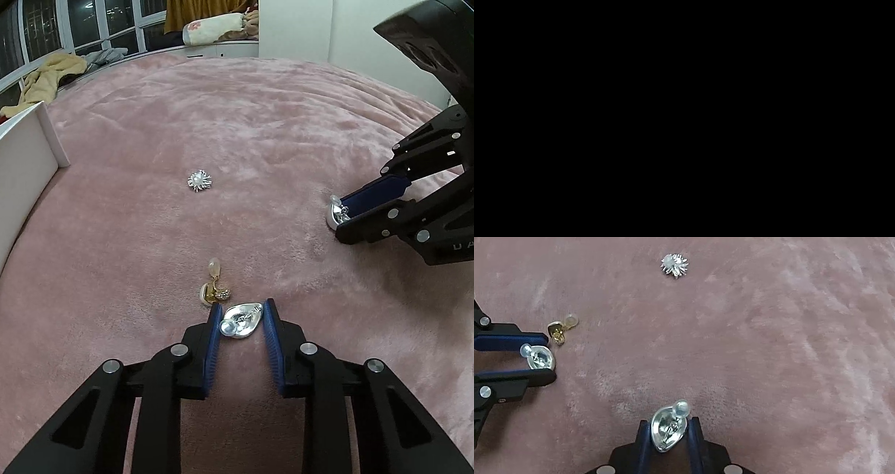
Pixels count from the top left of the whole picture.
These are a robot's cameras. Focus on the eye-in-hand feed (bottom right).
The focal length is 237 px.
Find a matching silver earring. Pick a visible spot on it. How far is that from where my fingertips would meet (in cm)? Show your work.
Where the fingertips would meet: pixel (672, 430), depth ≈ 12.9 cm
Matching silver earring: pixel (667, 430), depth ≈ 12.0 cm
Ahead = object depth - fingertip depth = 12.0 - 12.9 = -0.9 cm
Right of the fingertips ≈ -0.3 cm
Down from the fingertips ≈ -0.3 cm
Distance = sqrt(ahead^2 + right^2 + down^2) = sqrt((-0.9)^2 + (-0.3)^2 + (-0.3)^2) = 1.0 cm
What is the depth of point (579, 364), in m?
0.143
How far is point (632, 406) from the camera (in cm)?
12.9
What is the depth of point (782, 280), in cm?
16.1
